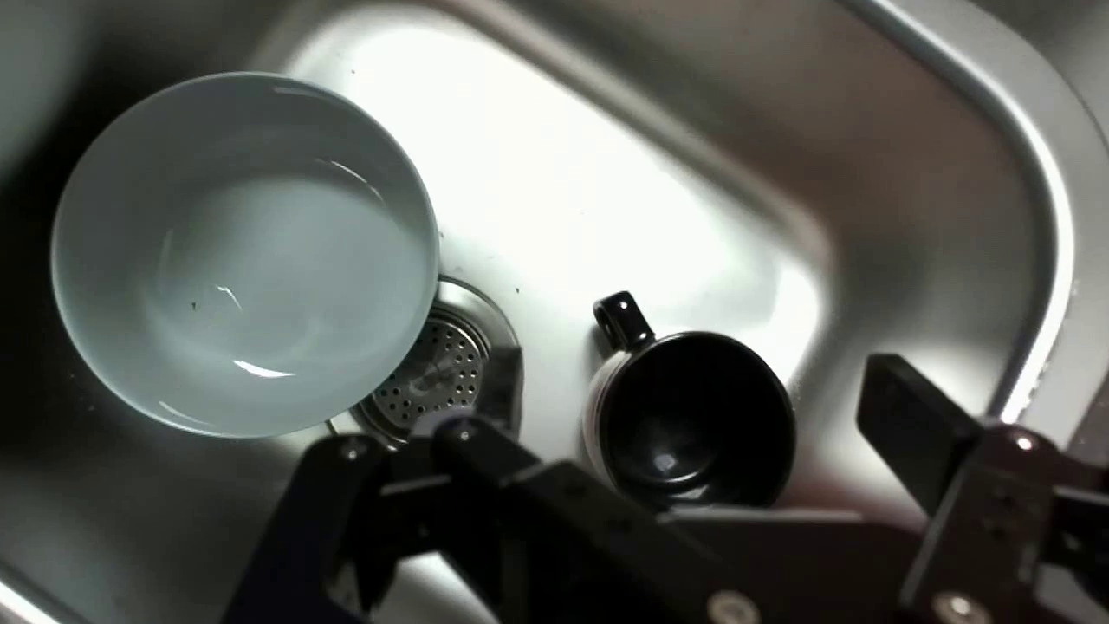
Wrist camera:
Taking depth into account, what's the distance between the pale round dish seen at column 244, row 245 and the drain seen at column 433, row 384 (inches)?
I get 5.3 inches.

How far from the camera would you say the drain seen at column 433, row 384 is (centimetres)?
38.0 centimetres from the camera.

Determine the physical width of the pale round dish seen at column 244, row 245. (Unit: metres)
It measures about 0.180 metres.

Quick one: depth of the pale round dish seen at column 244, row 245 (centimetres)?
The pale round dish seen at column 244, row 245 sits about 36.8 centimetres away.

